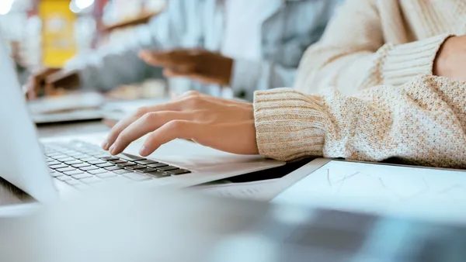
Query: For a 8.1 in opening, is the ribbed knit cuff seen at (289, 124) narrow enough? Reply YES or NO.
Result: YES
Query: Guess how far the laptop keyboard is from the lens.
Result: 28.9 in
